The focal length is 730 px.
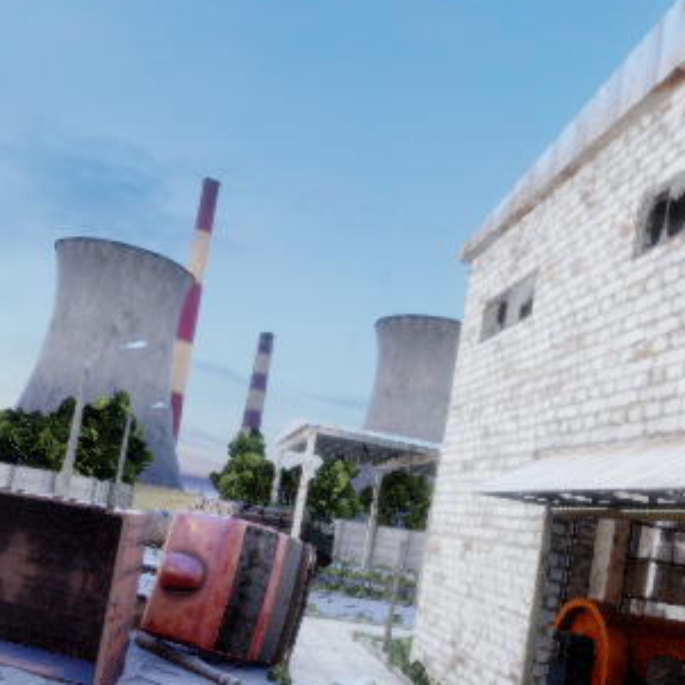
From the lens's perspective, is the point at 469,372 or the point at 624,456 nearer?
the point at 624,456

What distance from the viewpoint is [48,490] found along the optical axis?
50.0 m

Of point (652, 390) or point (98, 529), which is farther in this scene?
point (98, 529)

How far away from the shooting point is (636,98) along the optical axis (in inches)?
501

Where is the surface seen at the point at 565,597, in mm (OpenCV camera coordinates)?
(6012, 6911, 18523)

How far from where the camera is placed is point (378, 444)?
37.7m

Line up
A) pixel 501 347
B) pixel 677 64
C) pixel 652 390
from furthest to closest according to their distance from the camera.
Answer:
pixel 501 347
pixel 677 64
pixel 652 390

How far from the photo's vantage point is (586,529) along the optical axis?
19.0 m

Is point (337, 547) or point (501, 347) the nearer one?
point (501, 347)

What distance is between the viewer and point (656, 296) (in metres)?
11.1

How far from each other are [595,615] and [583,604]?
0.54 meters

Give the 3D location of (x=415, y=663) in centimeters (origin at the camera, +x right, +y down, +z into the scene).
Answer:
(181, 799, 1684)

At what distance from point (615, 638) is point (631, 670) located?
31.1 inches

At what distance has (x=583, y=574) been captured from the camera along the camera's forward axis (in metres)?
18.7

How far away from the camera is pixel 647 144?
41.2 ft

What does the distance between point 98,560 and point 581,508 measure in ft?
29.7

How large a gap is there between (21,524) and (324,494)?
51.3m

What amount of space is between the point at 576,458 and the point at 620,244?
3812mm

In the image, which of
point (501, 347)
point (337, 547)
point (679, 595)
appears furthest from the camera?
point (679, 595)

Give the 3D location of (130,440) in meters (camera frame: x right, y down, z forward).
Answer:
(-17.23, 8.44, 59.27)

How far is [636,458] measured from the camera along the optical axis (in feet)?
30.0

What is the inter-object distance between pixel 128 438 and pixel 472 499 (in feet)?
164

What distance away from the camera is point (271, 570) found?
15479 millimetres
